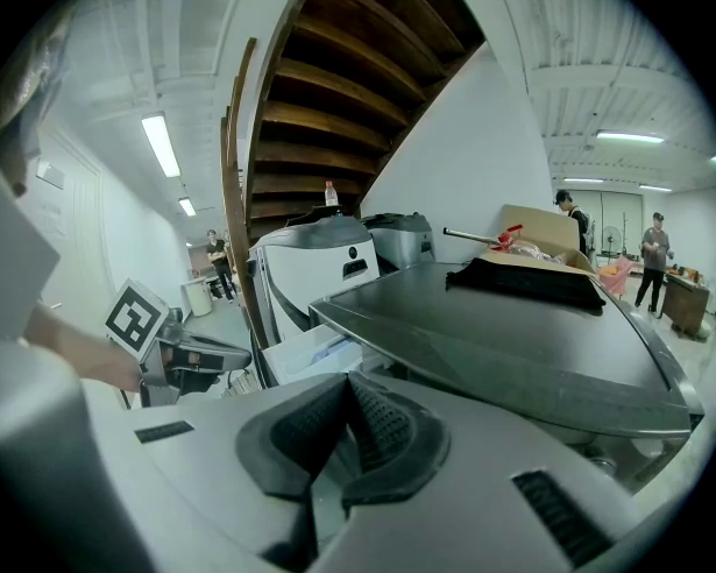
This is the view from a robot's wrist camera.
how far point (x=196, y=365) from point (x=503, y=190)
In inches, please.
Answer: 66.9 inches
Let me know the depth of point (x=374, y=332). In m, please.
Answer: 0.241 metres
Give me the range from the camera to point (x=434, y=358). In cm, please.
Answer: 17.1 centimetres
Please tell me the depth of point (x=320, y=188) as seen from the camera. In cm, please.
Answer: 148.5 centimetres
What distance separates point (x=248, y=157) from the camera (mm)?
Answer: 862 millimetres
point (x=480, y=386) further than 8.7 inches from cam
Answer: no
